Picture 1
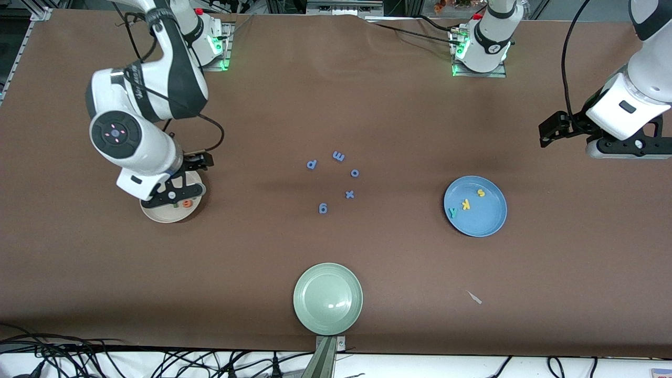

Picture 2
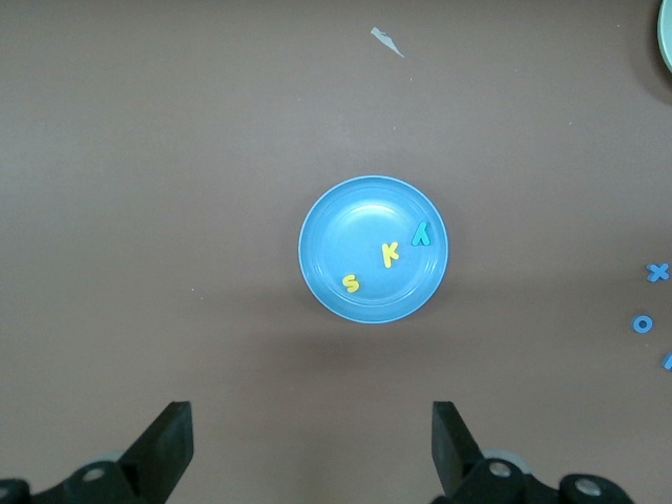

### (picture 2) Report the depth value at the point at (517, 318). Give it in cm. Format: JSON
{"value_cm": 56.8}

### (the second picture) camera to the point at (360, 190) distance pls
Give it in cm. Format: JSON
{"value_cm": 54.1}

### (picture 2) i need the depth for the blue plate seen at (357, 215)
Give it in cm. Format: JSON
{"value_cm": 55.1}

